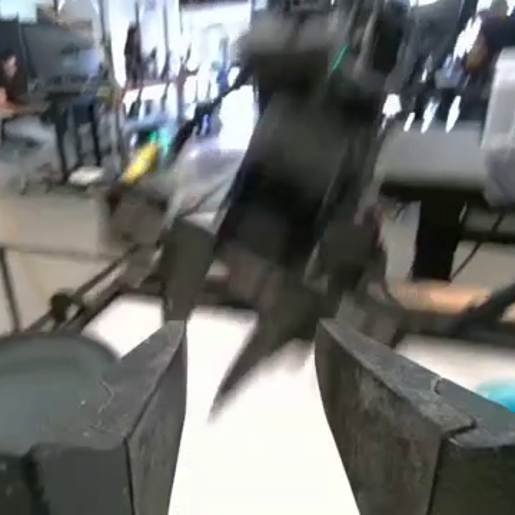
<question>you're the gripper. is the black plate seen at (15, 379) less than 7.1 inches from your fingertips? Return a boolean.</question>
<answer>false</answer>
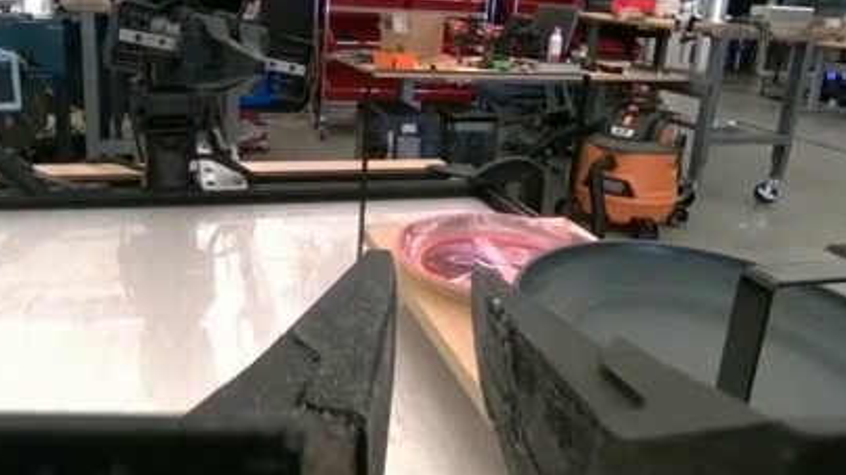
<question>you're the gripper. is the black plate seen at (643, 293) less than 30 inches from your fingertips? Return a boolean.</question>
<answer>true</answer>
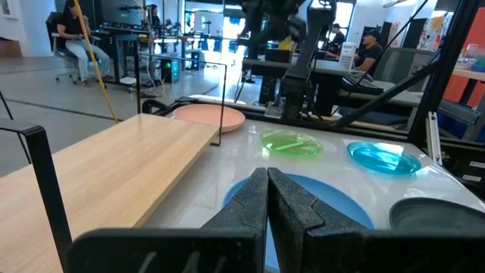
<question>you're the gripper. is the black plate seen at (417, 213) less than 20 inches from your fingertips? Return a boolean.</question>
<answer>true</answer>
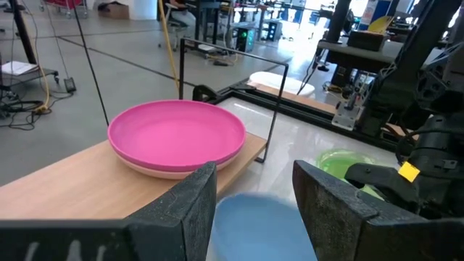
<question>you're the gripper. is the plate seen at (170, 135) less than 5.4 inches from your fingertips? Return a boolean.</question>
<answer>false</answer>
